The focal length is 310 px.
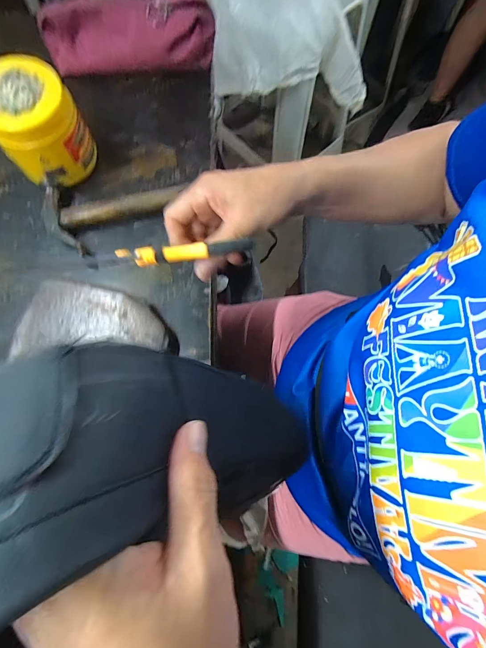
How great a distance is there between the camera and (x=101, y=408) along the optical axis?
0.115 metres

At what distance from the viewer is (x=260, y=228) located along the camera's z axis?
272 millimetres

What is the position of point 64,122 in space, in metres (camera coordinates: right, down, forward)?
(-0.197, -0.219, 0.364)

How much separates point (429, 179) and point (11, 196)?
49.0 cm

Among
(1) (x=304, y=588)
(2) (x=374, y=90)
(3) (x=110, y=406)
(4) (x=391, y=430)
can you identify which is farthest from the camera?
(2) (x=374, y=90)

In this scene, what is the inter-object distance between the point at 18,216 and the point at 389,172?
438 millimetres

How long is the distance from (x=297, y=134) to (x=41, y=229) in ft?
3.036

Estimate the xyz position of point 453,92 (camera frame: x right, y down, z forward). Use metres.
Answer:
(0.788, -0.852, 1.235)

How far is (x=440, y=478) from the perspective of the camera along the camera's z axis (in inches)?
6.69

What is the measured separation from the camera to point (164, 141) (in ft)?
1.474

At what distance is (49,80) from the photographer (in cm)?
36.3

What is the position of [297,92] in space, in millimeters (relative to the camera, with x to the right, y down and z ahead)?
(150, -623, 910)

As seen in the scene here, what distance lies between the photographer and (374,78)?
4.170 ft

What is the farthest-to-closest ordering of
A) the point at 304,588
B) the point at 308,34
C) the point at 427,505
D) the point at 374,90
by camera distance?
the point at 374,90, the point at 308,34, the point at 304,588, the point at 427,505

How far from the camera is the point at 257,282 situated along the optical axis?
0.949m

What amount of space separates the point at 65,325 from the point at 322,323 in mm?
313

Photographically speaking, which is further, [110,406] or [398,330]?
[398,330]

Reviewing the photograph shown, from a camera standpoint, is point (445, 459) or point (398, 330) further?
point (398, 330)

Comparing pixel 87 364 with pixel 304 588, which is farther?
pixel 304 588

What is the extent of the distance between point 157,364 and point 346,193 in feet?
0.812

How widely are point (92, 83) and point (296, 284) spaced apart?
0.467 metres

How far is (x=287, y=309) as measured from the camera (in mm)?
513

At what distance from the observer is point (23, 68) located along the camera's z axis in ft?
1.180
